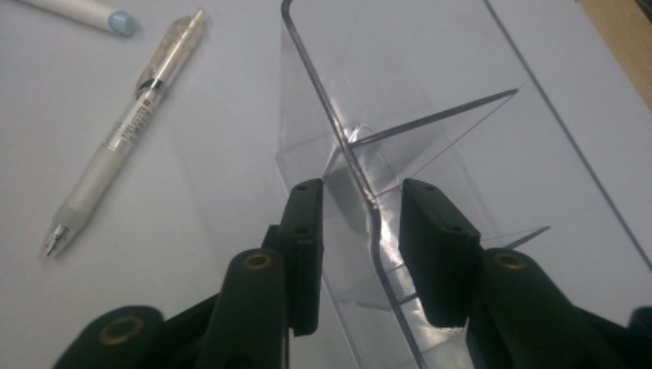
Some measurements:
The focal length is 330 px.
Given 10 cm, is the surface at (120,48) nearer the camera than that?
No.

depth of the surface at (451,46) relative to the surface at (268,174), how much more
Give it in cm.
5.1 cm.

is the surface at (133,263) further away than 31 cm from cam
No.

